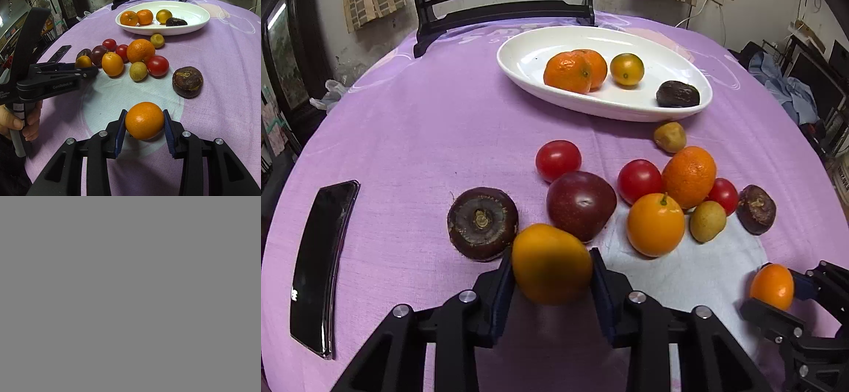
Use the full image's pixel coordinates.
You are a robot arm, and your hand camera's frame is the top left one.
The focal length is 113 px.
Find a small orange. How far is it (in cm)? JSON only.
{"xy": [145, 120], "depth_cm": 9.2}
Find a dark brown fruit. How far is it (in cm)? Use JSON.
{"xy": [187, 82], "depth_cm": 12.7}
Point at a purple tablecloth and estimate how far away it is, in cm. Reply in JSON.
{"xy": [236, 68], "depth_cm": 14.7}
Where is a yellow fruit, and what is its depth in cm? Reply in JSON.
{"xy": [164, 16], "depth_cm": 22.8}
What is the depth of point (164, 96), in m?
0.14
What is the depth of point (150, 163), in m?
0.10
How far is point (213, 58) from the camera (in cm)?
16.9
